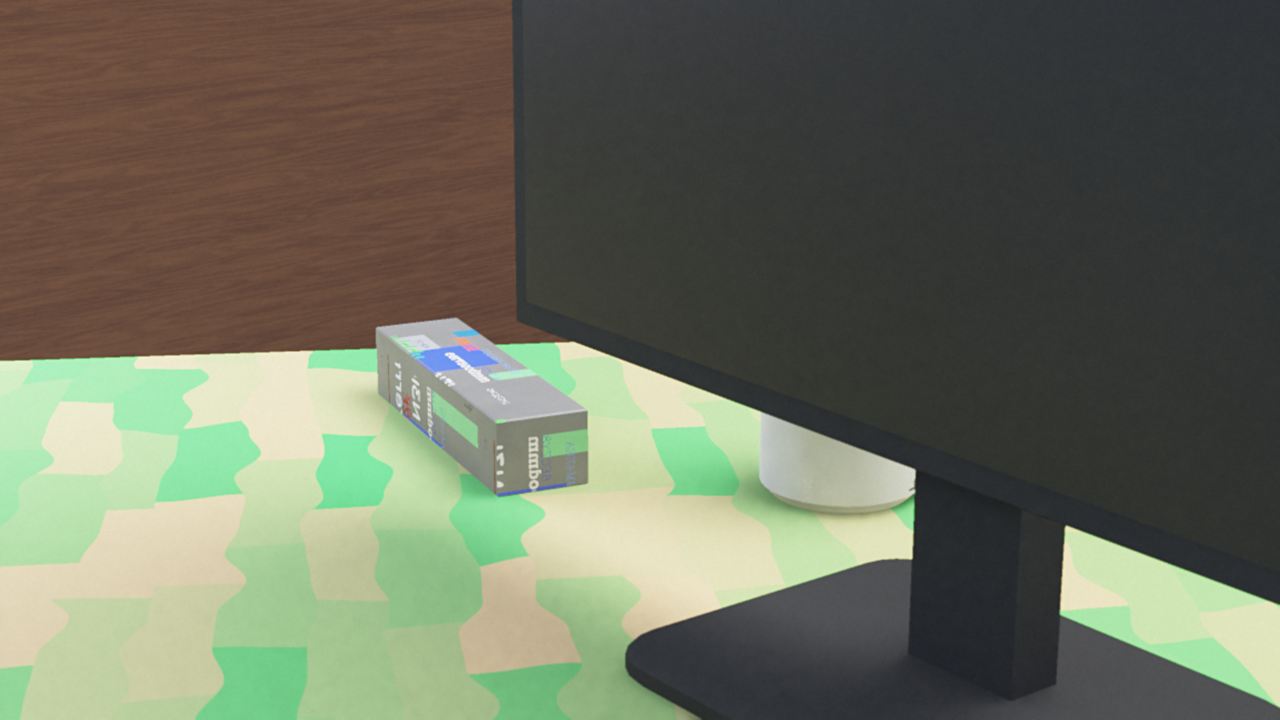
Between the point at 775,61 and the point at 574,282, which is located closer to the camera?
the point at 775,61

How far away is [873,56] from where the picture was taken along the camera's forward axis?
810mm

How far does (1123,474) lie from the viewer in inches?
29.50

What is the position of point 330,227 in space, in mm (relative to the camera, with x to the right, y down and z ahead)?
(-527, -226, 3742)

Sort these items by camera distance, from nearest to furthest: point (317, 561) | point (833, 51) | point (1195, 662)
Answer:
point (833, 51) < point (1195, 662) < point (317, 561)

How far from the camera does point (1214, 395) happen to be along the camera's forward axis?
2.337 ft

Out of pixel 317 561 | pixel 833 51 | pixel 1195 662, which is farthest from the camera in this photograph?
pixel 317 561

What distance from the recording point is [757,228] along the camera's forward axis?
2.888ft

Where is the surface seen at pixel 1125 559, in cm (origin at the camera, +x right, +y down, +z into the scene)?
(21.9, 9.0, 99.1)

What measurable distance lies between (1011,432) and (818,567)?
0.212 m

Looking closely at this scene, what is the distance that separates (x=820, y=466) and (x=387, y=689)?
267 millimetres

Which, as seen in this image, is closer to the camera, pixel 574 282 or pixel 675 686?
pixel 675 686

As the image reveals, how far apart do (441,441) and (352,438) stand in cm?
5.2

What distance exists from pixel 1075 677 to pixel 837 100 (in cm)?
24.0

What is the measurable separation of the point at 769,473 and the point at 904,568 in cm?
12.3

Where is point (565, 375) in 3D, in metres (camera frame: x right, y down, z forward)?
(-0.043, 0.009, 1.262)

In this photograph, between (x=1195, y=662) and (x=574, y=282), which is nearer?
(x=1195, y=662)

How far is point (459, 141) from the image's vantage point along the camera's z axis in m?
3.887

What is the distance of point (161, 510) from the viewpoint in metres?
1.049

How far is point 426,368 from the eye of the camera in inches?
44.97

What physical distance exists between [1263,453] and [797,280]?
22.3 cm

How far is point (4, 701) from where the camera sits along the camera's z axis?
848mm

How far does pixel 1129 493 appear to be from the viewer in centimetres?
74.9
